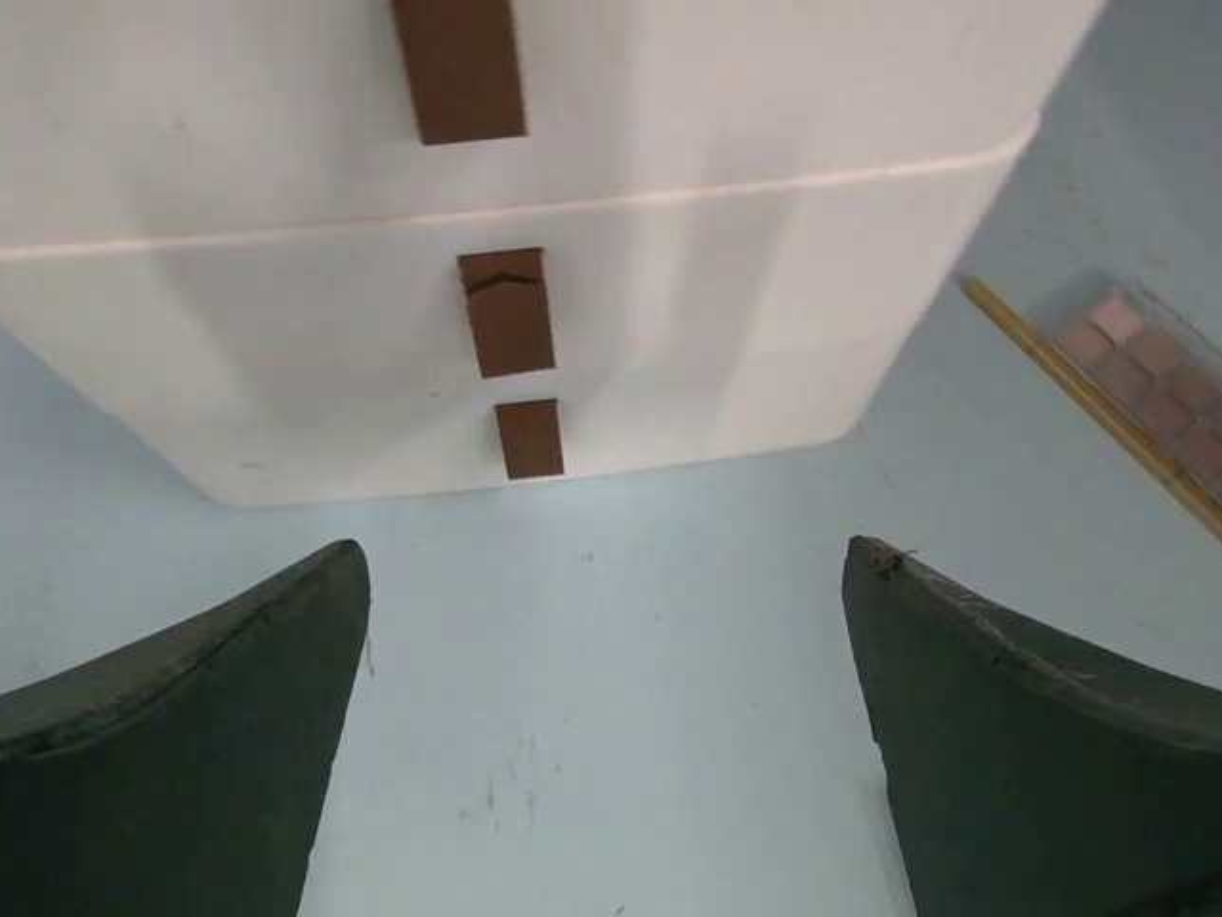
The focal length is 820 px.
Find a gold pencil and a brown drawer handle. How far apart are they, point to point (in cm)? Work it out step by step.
Gold pencil: at (1117, 425), depth ~ 32.8 cm
Brown drawer handle: at (464, 67), depth ~ 13.8 cm
Gap in the image plane ~ 23.4 cm
Depth gap = 32.8 - 13.8 = 19.0 cm
Distance = sqrt(gap in the image plane**2 + depth gap**2) = sqrt(23.4**2 + 19.0**2) = 30.1 cm
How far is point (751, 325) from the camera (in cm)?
22.9
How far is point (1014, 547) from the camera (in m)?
0.310
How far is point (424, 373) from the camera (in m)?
0.232
